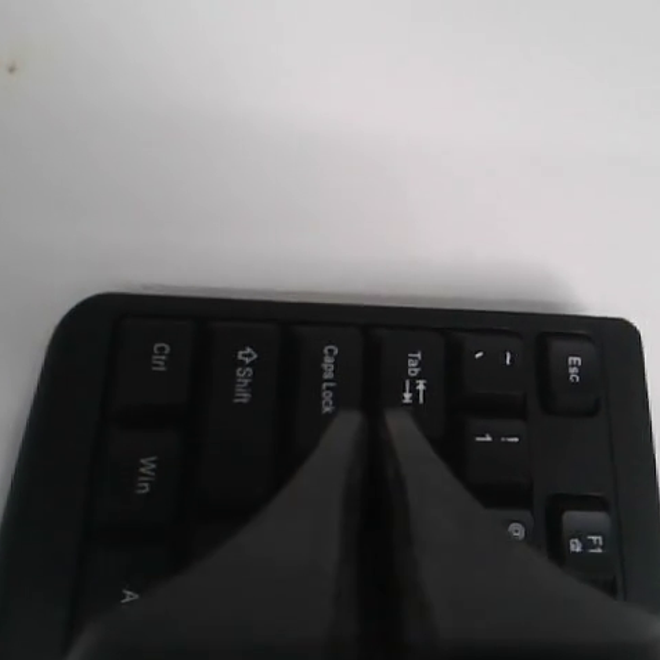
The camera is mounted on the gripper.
how far to strafe and how far to raise or lower to aim at the keyboard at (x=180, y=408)
[centimeters]
left 4.1 cm / up 0.1 cm

1 cm forward along the gripper axis — would that still leave it short of the keyboard? Return a boolean.
true

